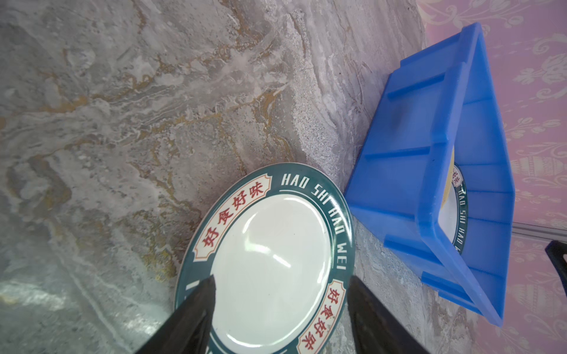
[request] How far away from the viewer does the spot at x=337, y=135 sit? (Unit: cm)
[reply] 23.3 centimetres
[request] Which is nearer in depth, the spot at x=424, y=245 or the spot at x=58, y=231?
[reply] The spot at x=58, y=231
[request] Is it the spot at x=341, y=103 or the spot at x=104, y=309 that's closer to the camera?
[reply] The spot at x=104, y=309
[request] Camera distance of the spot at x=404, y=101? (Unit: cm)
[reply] 24.3 centimetres
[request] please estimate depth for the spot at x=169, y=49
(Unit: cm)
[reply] 13.6 centimetres
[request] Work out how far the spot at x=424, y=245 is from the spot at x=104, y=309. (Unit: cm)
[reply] 26.8 centimetres
